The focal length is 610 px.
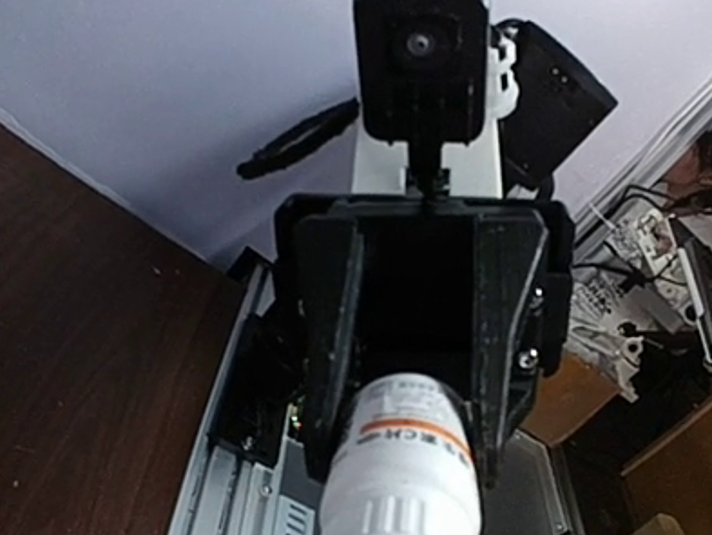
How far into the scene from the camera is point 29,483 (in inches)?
15.25

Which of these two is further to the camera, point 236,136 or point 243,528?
point 236,136

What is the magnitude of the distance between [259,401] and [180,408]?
0.086m

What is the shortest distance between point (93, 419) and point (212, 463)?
0.371 feet

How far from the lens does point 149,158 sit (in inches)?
28.87

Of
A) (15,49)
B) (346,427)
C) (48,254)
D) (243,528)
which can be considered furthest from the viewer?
(15,49)

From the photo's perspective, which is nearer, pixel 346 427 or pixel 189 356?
pixel 346 427

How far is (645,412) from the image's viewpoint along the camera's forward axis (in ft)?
10.686

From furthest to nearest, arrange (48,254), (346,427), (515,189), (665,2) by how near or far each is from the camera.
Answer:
(665,2), (48,254), (515,189), (346,427)

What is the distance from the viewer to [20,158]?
629 mm

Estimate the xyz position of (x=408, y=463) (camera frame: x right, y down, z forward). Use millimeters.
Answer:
(10, 36, 110)

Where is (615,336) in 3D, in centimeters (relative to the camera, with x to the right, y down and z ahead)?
(41.5, 11.1, 91.6)

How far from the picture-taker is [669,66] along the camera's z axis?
2.084ft

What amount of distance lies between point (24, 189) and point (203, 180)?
22.7cm

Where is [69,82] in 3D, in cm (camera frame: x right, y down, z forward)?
(-36.2, -23.0, 68.9)

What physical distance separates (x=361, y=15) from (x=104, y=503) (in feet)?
1.351

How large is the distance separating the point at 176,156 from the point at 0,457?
1.453ft

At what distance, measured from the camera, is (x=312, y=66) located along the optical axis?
26.34 inches

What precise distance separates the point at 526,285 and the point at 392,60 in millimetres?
70

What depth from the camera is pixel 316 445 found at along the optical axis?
133mm

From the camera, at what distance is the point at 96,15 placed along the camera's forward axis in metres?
0.648

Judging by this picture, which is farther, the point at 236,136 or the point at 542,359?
the point at 236,136

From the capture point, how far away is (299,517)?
52.6 centimetres
